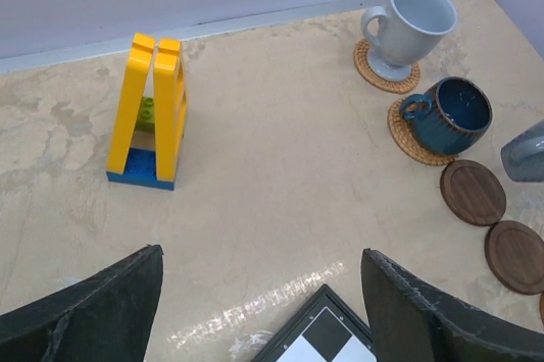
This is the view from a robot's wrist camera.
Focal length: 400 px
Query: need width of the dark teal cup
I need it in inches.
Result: 3.7 inches
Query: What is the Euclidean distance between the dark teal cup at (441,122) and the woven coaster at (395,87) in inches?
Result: 4.4 inches
